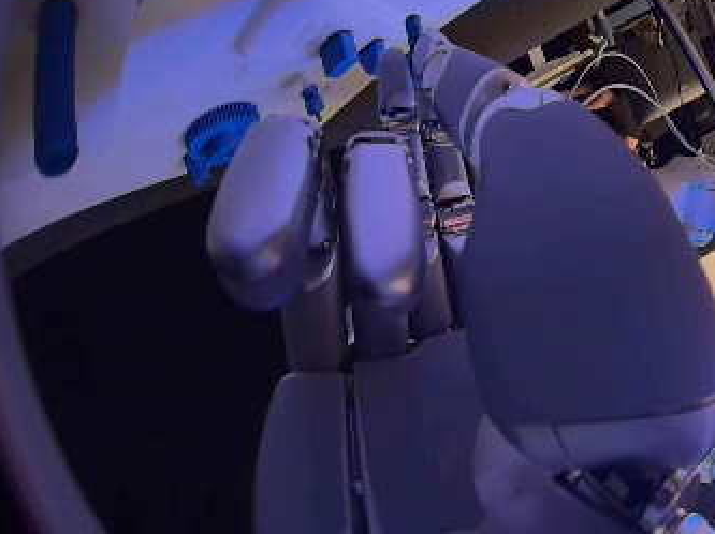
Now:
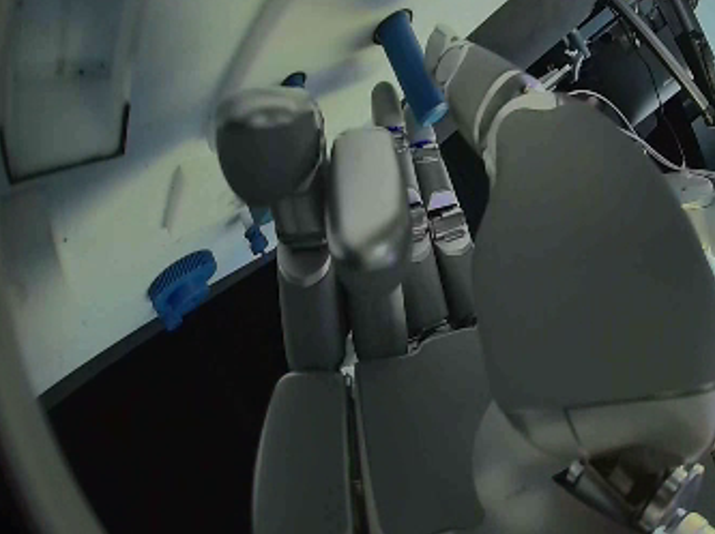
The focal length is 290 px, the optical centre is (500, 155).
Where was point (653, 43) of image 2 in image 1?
[682, 38]
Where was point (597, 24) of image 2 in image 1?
[627, 14]
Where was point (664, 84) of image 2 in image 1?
[687, 85]
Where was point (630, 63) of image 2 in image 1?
[654, 57]
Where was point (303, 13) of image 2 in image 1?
out of view
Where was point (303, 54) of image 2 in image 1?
out of view
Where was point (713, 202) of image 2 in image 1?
out of view
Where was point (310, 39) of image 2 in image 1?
out of view
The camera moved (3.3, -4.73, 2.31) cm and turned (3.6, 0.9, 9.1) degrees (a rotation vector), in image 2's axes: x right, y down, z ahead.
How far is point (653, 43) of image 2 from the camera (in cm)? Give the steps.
In image 1: (682, 38)
Lens distortion: too large to triangulate
Estimated depth ≈ 54.3 cm
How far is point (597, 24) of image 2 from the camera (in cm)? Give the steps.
In image 1: (627, 14)
Lens distortion: too large to triangulate
Estimated depth ≈ 125.3 cm
